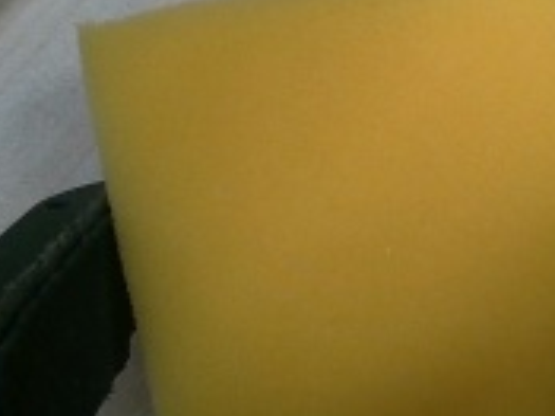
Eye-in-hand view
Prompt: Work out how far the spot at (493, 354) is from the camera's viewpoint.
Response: It's roughly 74 mm from the lens.

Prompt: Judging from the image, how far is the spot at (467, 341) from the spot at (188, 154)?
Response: I get 37 mm.

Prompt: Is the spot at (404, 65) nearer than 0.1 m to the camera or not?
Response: Yes.

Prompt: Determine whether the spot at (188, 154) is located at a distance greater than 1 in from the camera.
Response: Yes.

